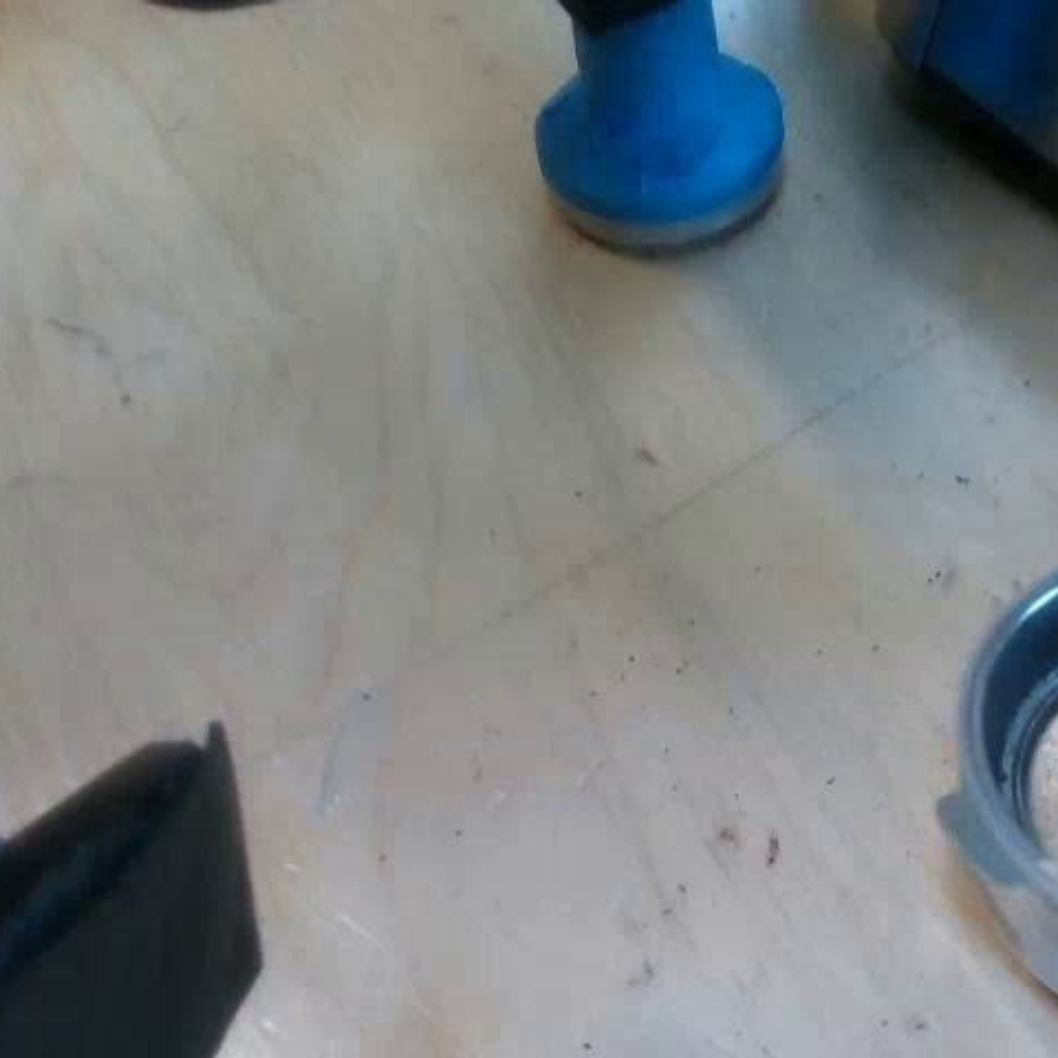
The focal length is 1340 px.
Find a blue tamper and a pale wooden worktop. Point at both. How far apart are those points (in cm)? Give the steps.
Blue tamper: pixel (657, 133), depth ~ 25.5 cm
Pale wooden worktop: pixel (413, 552), depth ~ 23.4 cm
Offset in the image plane ~ 9.0 cm
Depth offset = 25.5 - 23.4 = 2.1 cm
Straight-line distance = sqrt(offset in the image plane**2 + depth offset**2) = sqrt(9.0**2 + 2.1**2) = 9.2 cm
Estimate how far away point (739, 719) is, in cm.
21.3
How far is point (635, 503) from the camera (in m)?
0.24
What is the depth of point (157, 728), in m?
0.22
